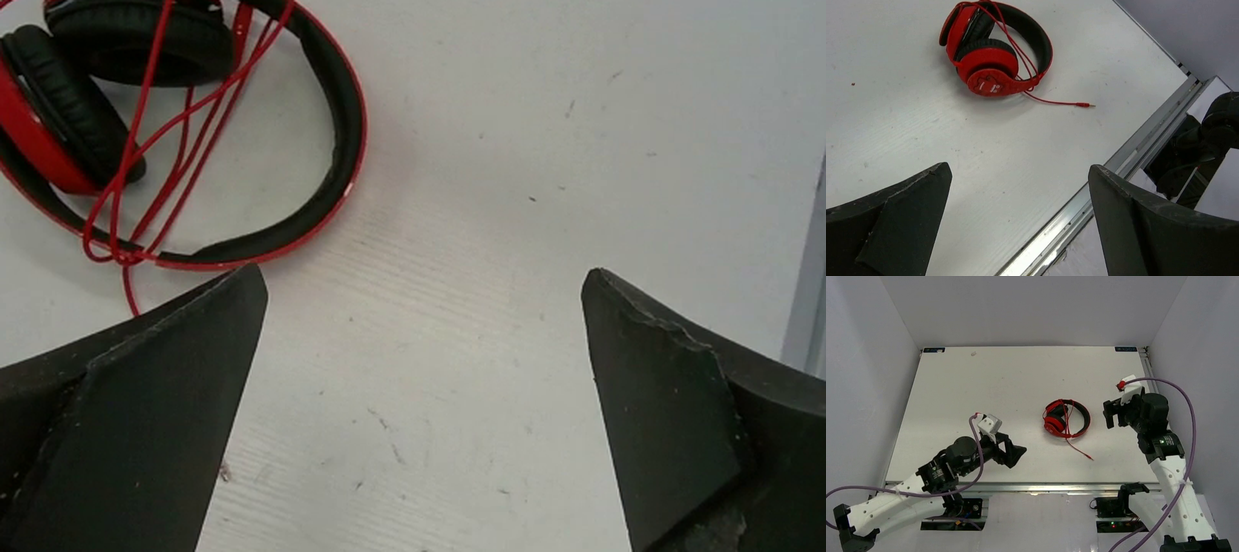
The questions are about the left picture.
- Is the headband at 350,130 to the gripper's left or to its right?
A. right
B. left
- B.
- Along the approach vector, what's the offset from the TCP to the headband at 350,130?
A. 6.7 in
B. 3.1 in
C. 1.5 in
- A.
